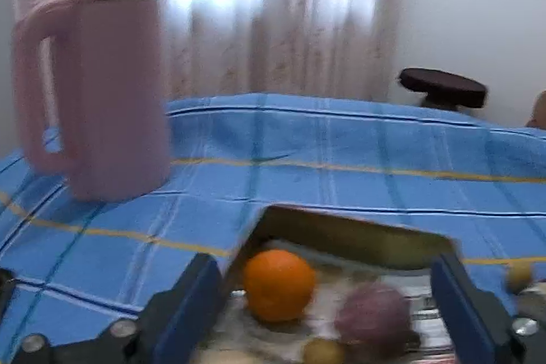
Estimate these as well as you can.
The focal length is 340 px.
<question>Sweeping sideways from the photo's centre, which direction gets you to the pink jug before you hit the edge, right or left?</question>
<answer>left</answer>
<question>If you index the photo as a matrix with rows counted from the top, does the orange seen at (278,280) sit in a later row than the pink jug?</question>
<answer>yes</answer>
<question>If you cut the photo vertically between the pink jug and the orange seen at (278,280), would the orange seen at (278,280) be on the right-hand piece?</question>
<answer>yes</answer>
